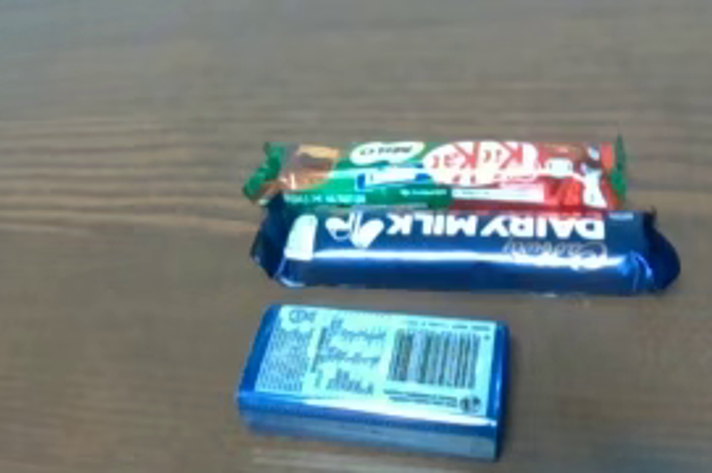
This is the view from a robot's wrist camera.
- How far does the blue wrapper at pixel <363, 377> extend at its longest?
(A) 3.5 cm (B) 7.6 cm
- B
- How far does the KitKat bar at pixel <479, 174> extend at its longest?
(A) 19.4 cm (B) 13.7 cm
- B
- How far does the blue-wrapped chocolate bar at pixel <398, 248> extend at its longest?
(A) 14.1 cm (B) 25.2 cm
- A
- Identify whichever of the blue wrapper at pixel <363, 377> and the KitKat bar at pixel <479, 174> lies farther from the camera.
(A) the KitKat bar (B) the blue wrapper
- A
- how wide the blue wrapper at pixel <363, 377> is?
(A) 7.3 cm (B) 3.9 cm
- B
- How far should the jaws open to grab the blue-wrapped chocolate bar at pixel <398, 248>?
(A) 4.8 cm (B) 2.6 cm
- B
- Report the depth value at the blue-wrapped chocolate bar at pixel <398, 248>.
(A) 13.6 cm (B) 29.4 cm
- B
